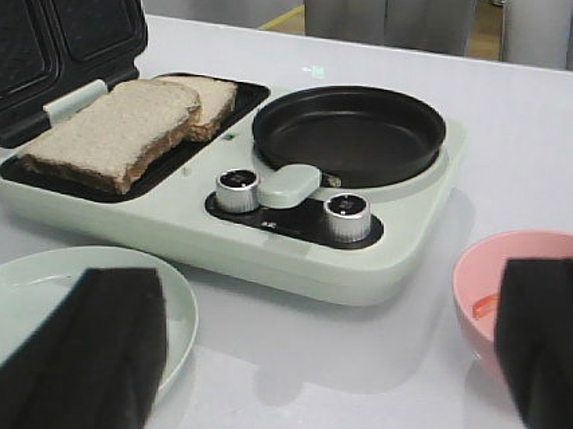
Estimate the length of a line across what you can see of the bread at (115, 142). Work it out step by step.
Actual size: about 13.4 cm
Edges: (61, 178), (195, 91)
Size in pixels = sqrt((195 - 61)^2 + (178 - 91)^2) = 160 px
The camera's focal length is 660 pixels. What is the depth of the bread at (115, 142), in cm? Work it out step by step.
Depth = focal length * actual size / size in pixels = 660 * 13.4 / 160 = 55.3 cm
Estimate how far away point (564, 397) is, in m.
0.078
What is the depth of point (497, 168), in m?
0.650
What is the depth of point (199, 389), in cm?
40.3
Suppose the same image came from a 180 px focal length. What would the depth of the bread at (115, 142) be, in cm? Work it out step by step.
Depth = focal length * actual size / size in pixels = 180 * 13.4 / 160 = 15.1 cm
